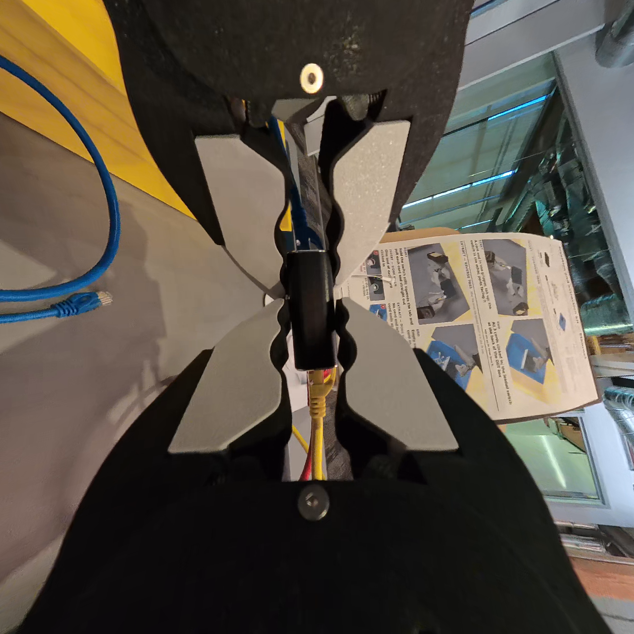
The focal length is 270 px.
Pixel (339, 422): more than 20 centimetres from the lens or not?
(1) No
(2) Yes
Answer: (1) No
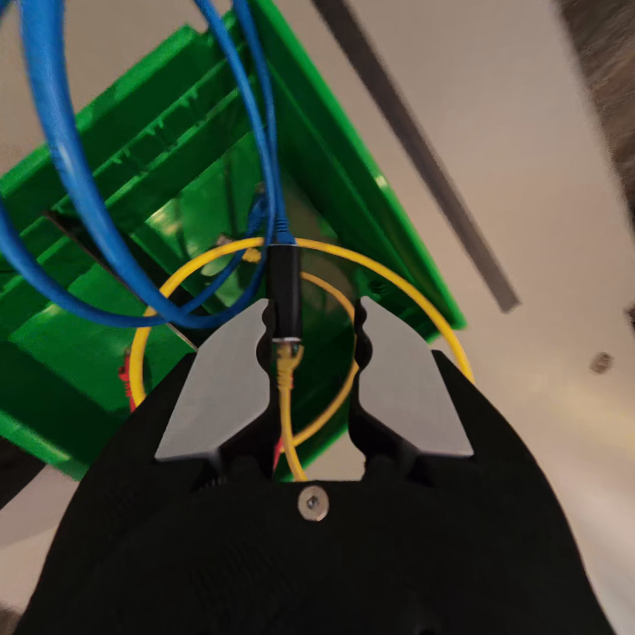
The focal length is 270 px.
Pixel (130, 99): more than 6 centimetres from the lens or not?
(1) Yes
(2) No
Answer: (1) Yes
